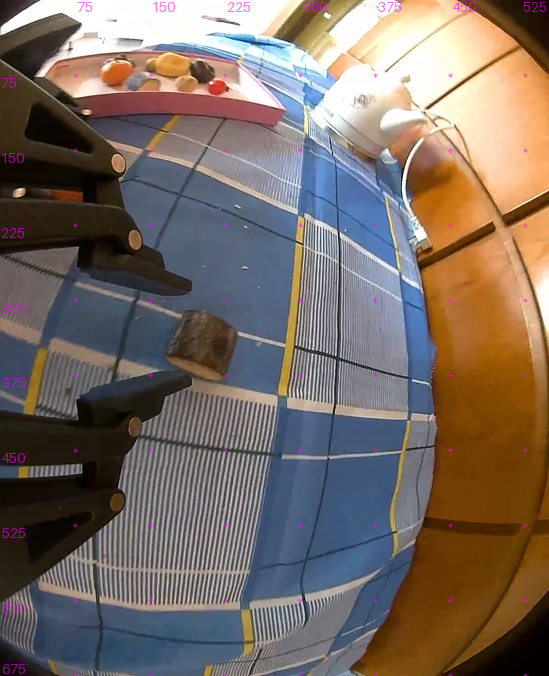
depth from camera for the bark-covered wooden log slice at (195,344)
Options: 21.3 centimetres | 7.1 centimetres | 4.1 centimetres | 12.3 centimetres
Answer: 12.3 centimetres
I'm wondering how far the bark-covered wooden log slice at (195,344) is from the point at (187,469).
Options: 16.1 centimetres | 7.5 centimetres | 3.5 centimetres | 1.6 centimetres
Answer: 7.5 centimetres
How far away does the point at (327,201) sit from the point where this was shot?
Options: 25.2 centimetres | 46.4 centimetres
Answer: 25.2 centimetres
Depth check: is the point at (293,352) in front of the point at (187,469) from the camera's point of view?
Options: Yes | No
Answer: No
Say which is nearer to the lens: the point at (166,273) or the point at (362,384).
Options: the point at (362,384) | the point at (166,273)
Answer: the point at (166,273)
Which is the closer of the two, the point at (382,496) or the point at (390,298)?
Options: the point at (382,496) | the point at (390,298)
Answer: the point at (382,496)
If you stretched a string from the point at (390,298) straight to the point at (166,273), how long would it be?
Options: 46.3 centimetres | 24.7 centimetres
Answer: 24.7 centimetres
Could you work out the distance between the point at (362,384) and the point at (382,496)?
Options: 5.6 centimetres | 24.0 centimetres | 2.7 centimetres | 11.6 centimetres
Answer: 11.6 centimetres
